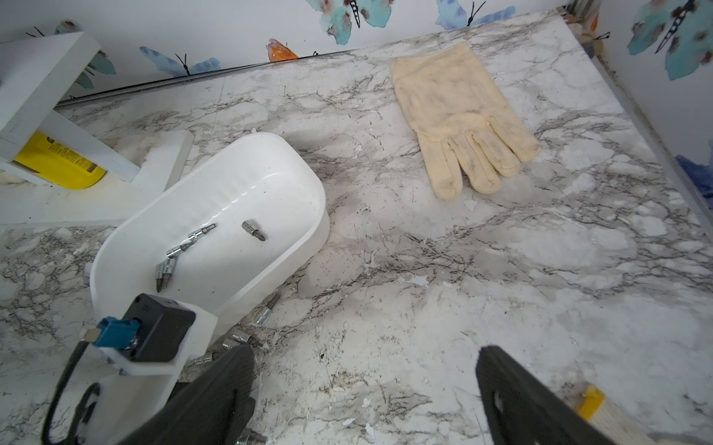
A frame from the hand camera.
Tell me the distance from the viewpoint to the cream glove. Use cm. 32.7 centimetres.
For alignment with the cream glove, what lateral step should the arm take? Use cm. Right 14.2 centimetres.
